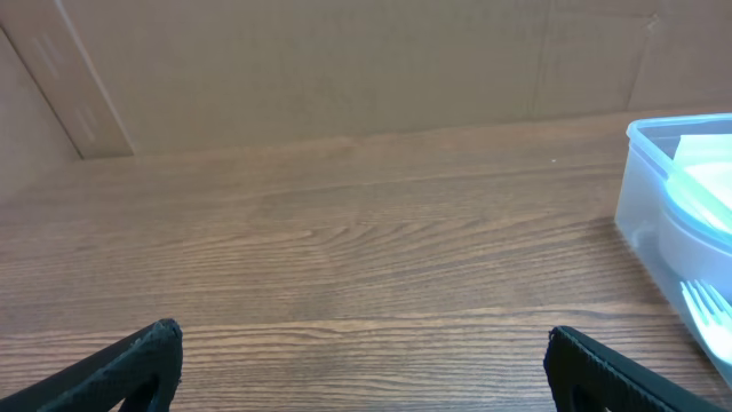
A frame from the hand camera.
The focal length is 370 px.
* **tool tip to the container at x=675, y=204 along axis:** 16.5 cm
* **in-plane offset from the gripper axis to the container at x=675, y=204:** 21.9 cm to the right, 4.1 cm down
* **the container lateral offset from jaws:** 21.9 cm to the right
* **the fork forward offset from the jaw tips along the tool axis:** 12.0 cm
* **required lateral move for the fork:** right
